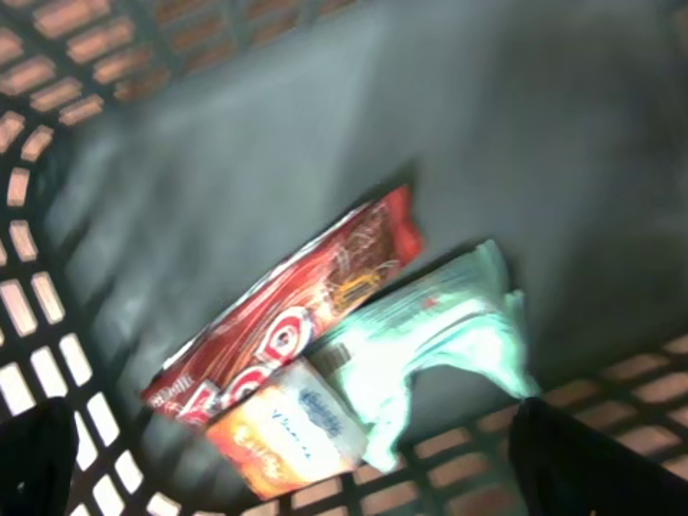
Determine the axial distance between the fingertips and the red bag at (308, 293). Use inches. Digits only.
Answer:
5.0
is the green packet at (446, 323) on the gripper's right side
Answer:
Yes.
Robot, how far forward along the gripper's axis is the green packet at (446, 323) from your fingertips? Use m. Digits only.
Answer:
0.114
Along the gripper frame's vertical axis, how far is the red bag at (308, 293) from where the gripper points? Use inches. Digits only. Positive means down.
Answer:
1.7
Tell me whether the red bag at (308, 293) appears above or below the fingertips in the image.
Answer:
Above.
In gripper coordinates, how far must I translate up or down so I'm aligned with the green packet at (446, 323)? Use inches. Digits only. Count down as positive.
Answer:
2.1
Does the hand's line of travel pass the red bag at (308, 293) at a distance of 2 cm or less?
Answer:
No.
